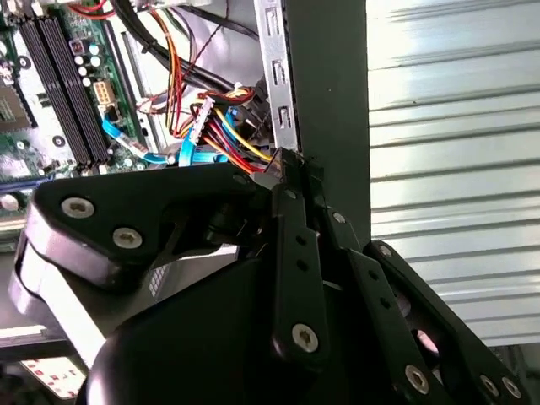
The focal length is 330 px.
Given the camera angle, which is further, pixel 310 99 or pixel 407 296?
pixel 310 99

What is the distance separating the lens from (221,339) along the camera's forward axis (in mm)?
65

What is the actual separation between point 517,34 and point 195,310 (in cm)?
38.1

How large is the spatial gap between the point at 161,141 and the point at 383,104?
0.752ft

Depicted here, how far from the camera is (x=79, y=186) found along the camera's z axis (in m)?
0.077

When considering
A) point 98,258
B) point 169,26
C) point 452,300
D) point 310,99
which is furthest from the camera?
point 452,300

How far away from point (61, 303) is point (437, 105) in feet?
1.184

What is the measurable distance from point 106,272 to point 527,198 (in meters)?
0.458

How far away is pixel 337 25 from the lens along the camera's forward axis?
0.148 m

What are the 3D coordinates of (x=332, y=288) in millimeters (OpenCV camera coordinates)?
(18, 25, 93)

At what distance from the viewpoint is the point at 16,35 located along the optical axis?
0.955 feet

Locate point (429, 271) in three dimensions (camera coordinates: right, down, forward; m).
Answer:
(0.209, 0.092, 0.432)

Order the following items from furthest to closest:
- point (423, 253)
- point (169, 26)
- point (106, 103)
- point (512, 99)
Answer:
point (423, 253) > point (512, 99) > point (106, 103) > point (169, 26)

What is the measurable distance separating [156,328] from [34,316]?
1.53 inches

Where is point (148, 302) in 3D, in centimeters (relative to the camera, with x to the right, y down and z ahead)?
(-2.6, 2.2, 7.3)

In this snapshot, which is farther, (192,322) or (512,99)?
(512,99)

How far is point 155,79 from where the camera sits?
317 mm

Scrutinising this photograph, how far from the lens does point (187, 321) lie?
0.065 meters

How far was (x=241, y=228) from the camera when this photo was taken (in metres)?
0.115

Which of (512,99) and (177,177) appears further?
(512,99)

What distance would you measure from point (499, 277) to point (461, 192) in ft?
0.487

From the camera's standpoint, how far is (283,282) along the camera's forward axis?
0.075 metres

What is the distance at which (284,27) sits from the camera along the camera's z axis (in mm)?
153
